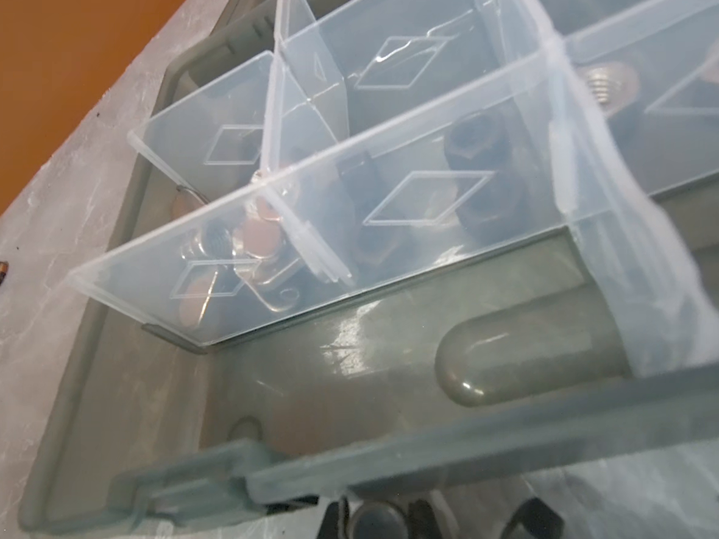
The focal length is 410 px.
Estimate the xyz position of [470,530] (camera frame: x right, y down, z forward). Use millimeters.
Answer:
(28, 61, 98)

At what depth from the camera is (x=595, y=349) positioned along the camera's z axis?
101mm

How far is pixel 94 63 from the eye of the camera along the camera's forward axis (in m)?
0.460

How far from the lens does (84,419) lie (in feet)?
0.389

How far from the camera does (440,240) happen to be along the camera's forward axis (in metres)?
0.123

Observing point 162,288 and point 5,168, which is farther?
point 5,168

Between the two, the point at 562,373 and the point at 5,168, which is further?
the point at 5,168

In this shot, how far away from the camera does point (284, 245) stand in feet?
0.397

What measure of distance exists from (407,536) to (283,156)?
0.311 feet

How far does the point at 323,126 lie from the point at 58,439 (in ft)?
0.406

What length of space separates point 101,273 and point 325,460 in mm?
94

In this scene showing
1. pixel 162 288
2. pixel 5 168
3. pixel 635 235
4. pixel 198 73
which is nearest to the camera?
pixel 635 235

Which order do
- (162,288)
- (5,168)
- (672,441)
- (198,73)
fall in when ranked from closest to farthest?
(672,441)
(162,288)
(198,73)
(5,168)

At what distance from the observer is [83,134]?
0.391 meters

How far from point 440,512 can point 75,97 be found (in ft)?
1.724

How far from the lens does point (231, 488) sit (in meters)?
0.082

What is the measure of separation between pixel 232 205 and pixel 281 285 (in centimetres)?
3.6

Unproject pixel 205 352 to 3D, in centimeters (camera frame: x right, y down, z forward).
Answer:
(-6.1, 3.1, 16.6)

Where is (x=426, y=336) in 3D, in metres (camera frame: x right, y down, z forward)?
(0.021, 0.020, 0.128)

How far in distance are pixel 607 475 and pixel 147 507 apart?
10.4 centimetres

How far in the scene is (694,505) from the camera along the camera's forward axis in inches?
3.20

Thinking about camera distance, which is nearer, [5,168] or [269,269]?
[269,269]

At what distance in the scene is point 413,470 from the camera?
0.223 ft
